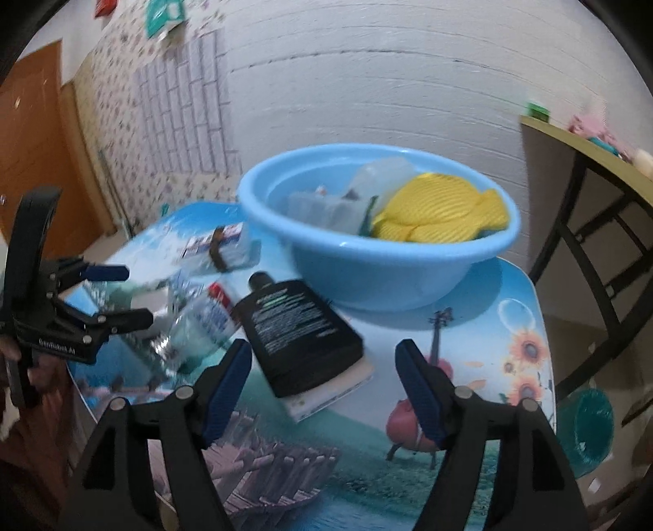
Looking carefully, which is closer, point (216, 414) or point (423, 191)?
point (216, 414)

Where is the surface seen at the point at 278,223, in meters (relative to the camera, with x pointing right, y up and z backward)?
(-0.026, 0.030, -0.138)

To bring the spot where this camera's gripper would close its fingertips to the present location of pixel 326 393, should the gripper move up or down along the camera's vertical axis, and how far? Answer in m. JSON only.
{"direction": "down", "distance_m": 0.033}

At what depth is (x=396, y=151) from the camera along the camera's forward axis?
0.29m

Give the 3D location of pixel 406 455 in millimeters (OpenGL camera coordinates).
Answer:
(51, -111, -120)

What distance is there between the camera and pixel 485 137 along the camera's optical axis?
48.6 centimetres

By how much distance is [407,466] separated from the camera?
11.3cm

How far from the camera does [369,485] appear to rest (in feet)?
0.35

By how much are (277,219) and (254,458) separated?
0.15m

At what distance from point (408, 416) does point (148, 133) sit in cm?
140.9

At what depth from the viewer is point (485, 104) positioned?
0.43 metres

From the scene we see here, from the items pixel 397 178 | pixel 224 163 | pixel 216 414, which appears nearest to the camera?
pixel 216 414

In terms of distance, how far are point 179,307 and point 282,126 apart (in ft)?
2.25

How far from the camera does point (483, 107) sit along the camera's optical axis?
17.18 inches

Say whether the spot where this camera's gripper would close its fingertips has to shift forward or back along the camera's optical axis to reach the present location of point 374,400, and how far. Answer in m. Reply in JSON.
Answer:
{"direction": "forward", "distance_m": 0.022}

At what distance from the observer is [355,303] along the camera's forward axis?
0.20m

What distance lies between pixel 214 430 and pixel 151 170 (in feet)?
4.70

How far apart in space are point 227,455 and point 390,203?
210 mm

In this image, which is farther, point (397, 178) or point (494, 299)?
point (494, 299)

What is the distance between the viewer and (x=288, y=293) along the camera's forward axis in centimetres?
18.3

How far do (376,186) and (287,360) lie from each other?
0.455 ft

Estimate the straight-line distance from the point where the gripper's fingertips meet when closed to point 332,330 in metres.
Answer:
0.02

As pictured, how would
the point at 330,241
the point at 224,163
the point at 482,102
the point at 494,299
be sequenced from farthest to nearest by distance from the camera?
the point at 224,163, the point at 482,102, the point at 494,299, the point at 330,241

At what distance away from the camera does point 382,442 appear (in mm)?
128

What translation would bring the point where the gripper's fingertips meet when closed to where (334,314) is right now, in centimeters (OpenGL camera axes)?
(0.6, 1.1, -3.2)

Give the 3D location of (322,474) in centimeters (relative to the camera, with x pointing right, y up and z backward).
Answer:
(-0.1, -11.7, -11.4)
